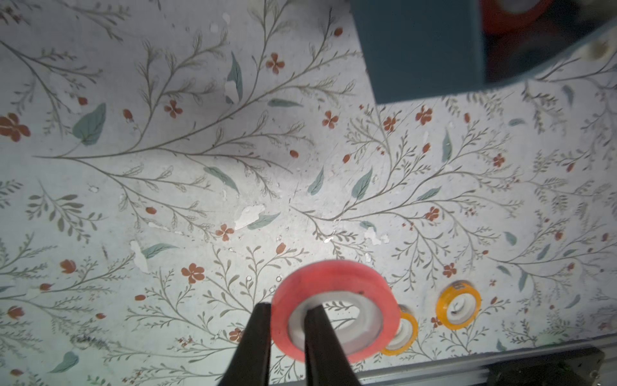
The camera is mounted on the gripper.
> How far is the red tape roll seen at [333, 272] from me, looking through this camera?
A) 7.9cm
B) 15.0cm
A
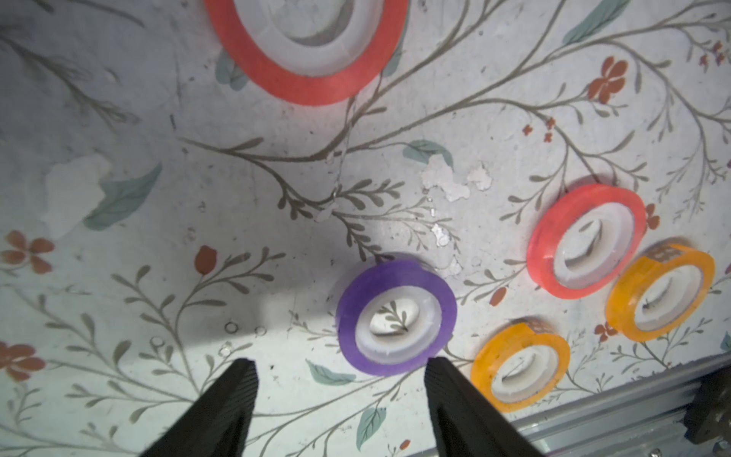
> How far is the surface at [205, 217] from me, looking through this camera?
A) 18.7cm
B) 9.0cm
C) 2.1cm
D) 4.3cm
B
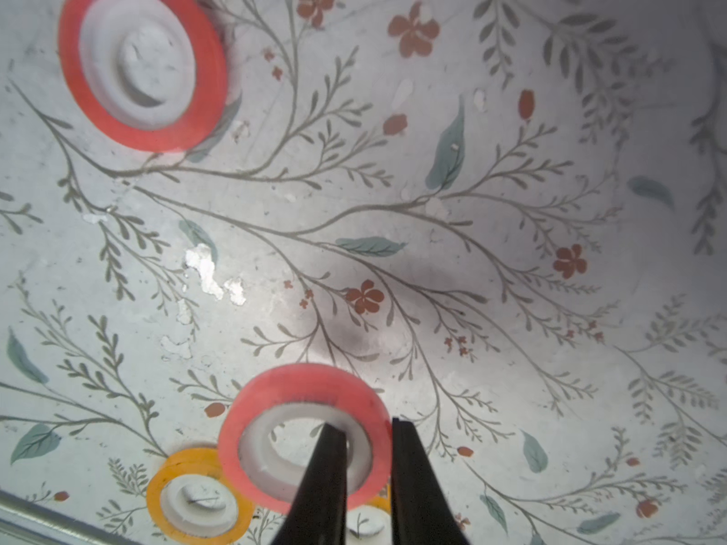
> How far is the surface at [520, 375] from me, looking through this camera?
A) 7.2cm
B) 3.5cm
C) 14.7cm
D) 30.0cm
C
